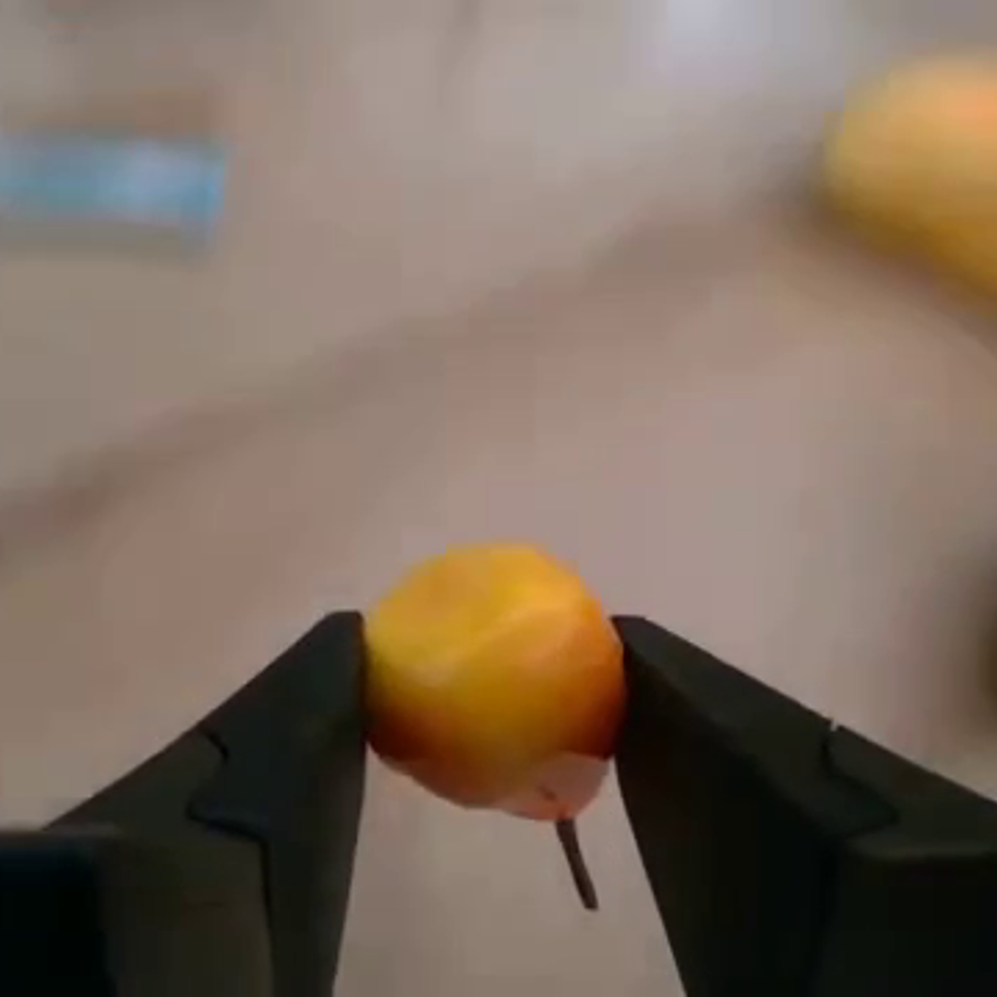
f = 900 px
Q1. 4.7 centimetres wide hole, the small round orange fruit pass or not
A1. Yes.

